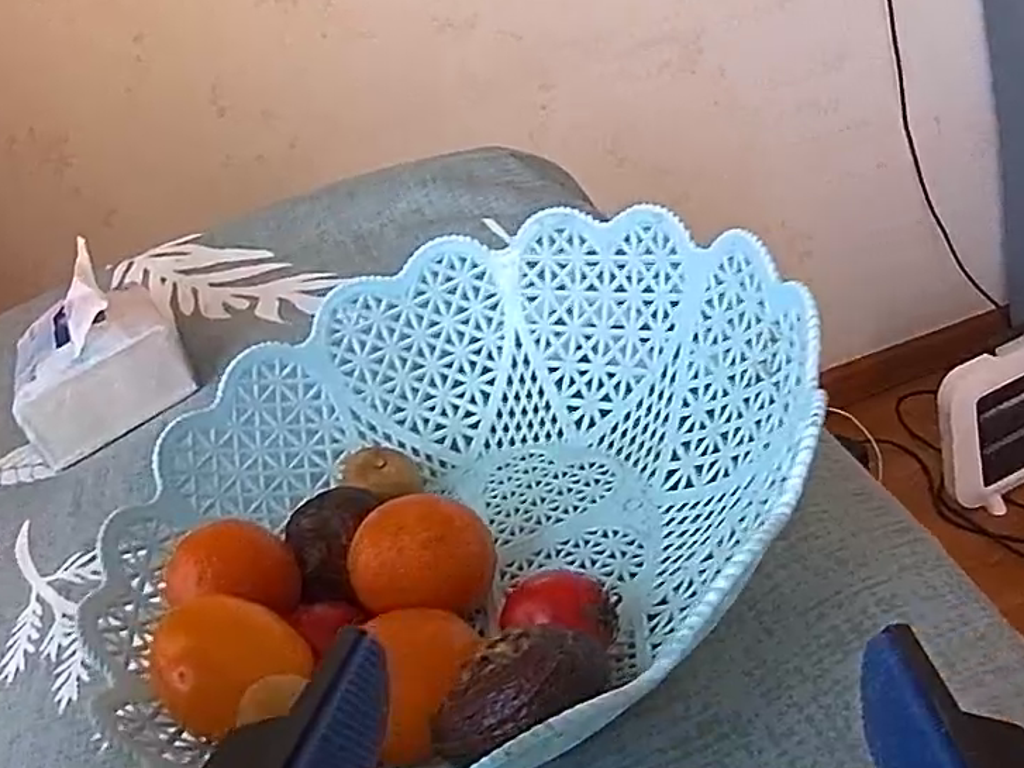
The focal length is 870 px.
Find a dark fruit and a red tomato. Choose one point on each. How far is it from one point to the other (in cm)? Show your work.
Dark fruit: pixel (537, 671), depth ≈ 16.3 cm
Red tomato: pixel (559, 595), depth ≈ 20.1 cm
Gap in the image plane ≈ 0.8 cm
Depth gap = 20.1 - 16.3 = 3.8 cm
Straight-line distance = sqrt(gap in the image plane^2 + depth gap^2) = sqrt(0.8^2 + 3.8^2) = 3.9 cm
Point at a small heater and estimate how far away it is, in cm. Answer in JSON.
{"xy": [1021, 410], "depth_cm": 121.3}
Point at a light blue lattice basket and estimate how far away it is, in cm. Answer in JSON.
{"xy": [614, 392], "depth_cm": 28.0}
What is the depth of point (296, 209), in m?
0.551
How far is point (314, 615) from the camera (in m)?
0.220
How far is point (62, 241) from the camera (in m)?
1.058
